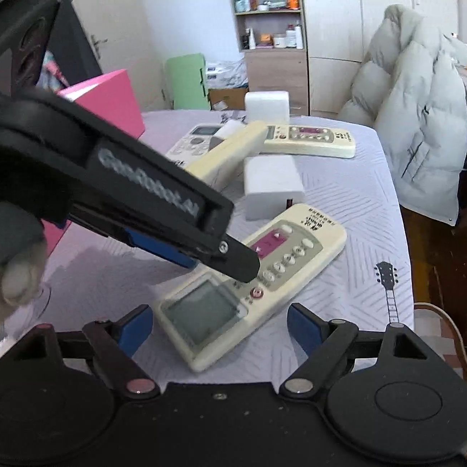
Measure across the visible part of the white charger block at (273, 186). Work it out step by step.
Actual size ≈ 4.7 cm
Edge pixels: (244, 189), (302, 184)
Size in pixels = √((302 − 244)² + (189 − 184)²) = 58 px
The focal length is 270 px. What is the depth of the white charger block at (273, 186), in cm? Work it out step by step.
Distance = focal length × actual size / size in pixels = 270 × 4.7 / 58 = 21.9 cm
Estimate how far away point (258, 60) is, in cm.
159.7
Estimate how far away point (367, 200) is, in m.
0.22
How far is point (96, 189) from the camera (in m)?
0.06
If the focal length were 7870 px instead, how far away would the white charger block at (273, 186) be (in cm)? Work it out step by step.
Distance = focal length × actual size / size in pixels = 7870 × 4.7 / 58 = 637.7 cm
